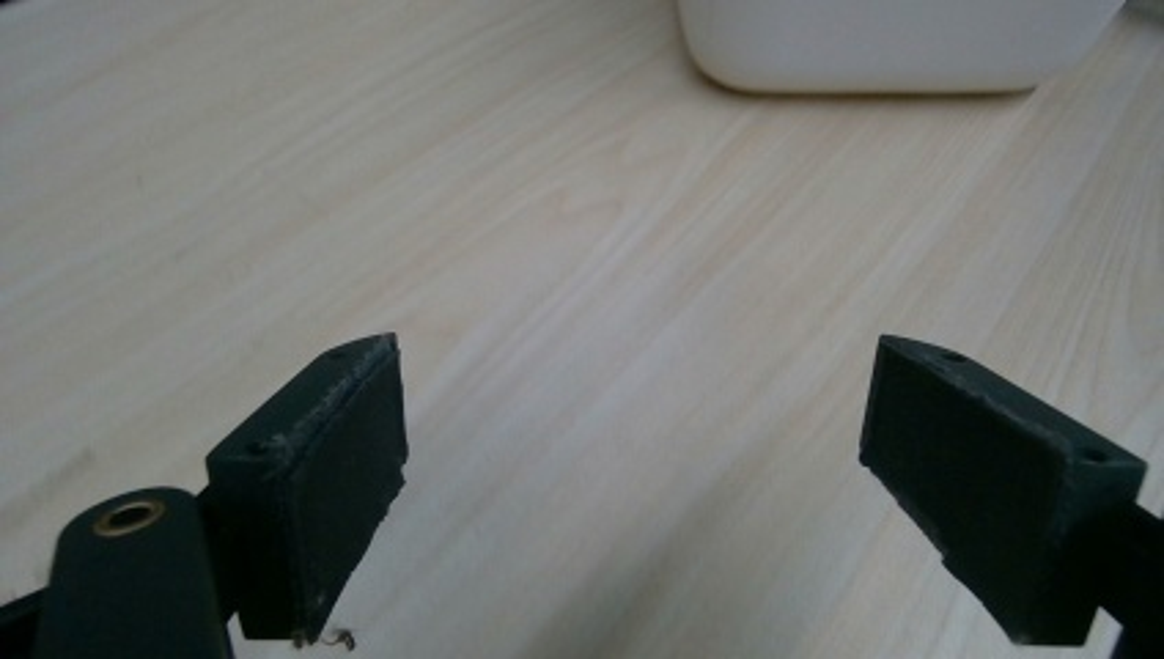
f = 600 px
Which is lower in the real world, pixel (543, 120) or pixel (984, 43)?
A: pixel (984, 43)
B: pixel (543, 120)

B

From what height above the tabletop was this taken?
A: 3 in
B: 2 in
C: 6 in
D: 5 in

C

